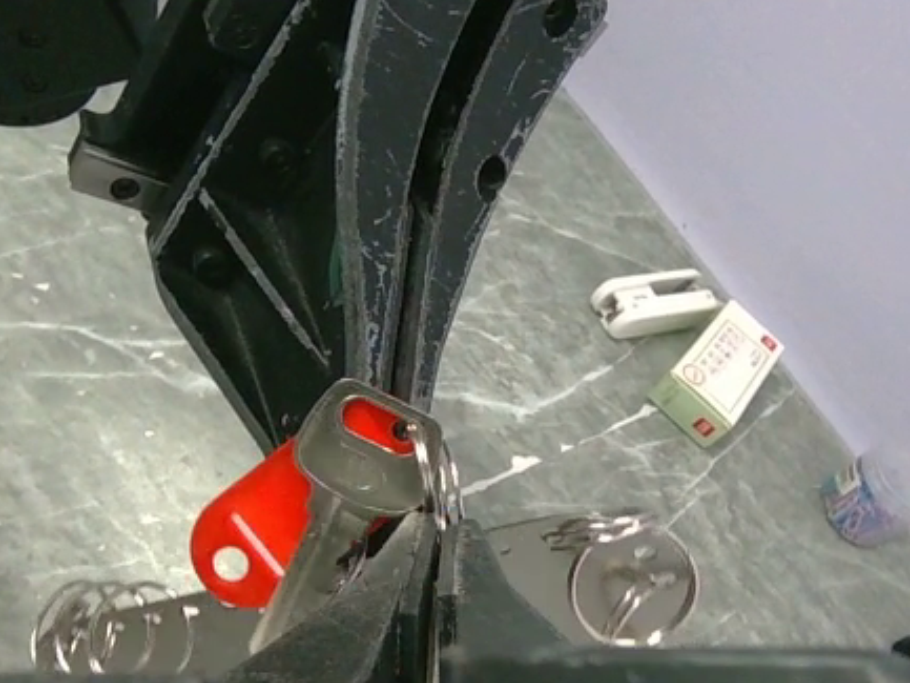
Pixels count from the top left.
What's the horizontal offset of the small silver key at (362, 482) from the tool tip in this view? left: 0.017 m
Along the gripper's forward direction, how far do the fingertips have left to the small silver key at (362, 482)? 0.006 m
